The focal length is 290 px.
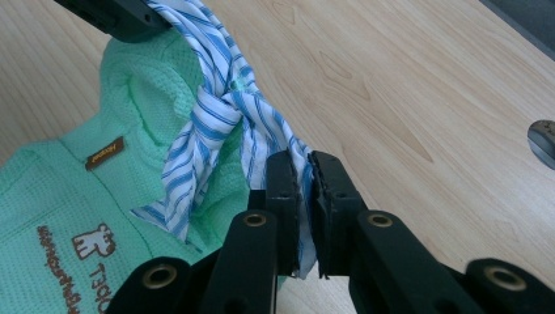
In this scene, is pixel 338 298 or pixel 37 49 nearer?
pixel 338 298

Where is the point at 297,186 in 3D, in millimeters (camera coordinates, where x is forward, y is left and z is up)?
(88, -6, -9)

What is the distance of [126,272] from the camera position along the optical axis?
17.4cm

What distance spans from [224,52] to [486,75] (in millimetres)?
277

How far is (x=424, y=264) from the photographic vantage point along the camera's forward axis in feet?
0.180

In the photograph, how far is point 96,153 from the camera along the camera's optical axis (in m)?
0.195

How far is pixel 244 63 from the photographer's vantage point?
101 millimetres

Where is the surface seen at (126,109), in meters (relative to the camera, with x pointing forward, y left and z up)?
(0.156, 0.083, 0.026)

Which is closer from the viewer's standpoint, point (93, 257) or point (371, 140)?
point (93, 257)

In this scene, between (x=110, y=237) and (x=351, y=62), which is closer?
(x=110, y=237)

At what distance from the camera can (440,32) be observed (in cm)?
27.8

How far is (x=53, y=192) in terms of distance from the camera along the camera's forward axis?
7.30 inches

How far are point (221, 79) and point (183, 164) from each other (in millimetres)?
32

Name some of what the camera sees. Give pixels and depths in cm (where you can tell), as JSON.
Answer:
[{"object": "green garment", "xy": [80, 216], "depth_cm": 18.2}, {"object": "striped tie", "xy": [216, 110]}]

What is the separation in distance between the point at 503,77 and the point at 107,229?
0.355 m

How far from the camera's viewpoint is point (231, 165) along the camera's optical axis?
0.106 meters

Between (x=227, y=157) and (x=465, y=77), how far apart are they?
0.259 meters

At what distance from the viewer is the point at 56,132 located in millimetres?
202
